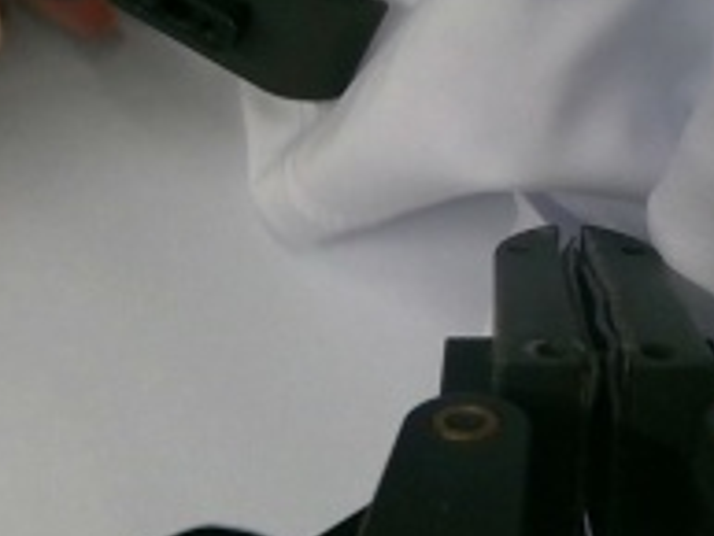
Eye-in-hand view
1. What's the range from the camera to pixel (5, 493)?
Estimated at 17.2 cm.
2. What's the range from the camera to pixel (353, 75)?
Estimated at 15.4 cm.
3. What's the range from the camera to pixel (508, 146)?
Estimated at 12.5 cm.
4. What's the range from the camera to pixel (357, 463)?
Estimated at 12.8 cm.
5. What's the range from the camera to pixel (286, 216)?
Estimated at 16.1 cm.
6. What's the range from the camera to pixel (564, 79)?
Estimated at 11.7 cm.
